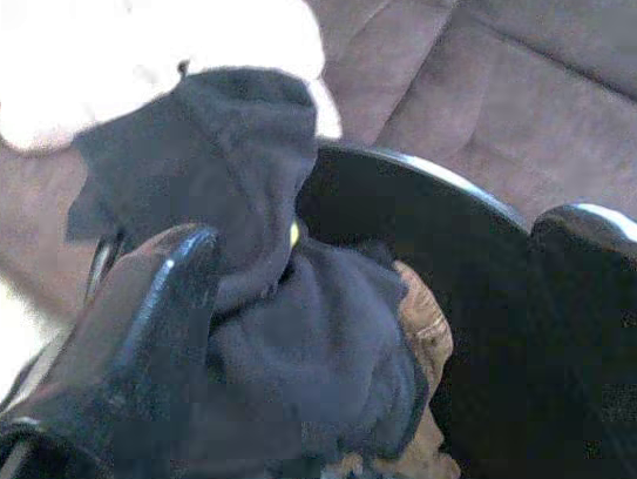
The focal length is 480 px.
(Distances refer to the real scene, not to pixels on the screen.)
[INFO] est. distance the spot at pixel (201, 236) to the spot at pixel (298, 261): 14.3 centimetres
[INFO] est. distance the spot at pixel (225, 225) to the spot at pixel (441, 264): 24.1 centimetres
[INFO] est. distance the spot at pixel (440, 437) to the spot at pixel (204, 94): 33.0 centimetres
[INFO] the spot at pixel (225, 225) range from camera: 20.5 centimetres
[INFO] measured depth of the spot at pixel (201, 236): 9.2 centimetres
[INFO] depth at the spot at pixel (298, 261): 23.5 centimetres
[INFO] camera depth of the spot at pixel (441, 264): 39.8 centimetres
